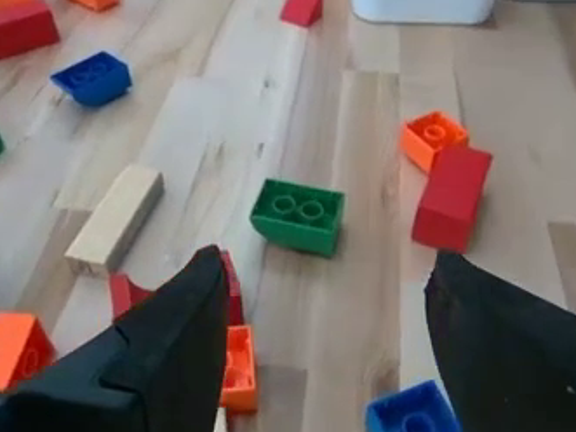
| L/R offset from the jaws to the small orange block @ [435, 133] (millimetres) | right: 94 |
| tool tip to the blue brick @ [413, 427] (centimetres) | 15.5 |
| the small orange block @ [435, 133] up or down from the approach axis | down |
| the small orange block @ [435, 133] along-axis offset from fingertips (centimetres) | 25.8 |
